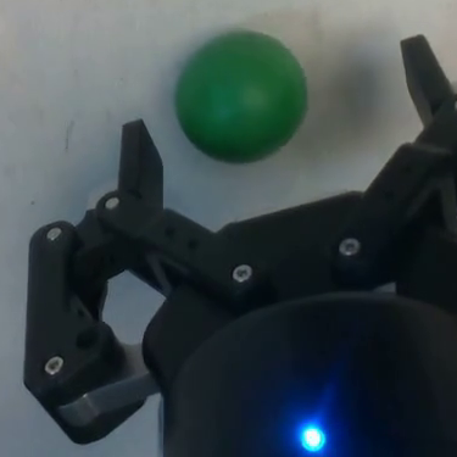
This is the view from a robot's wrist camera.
the ball @ <240, 94> aperture needed: 0.042 meters
distance camera to the ball @ <240, 94>: 0.228 meters
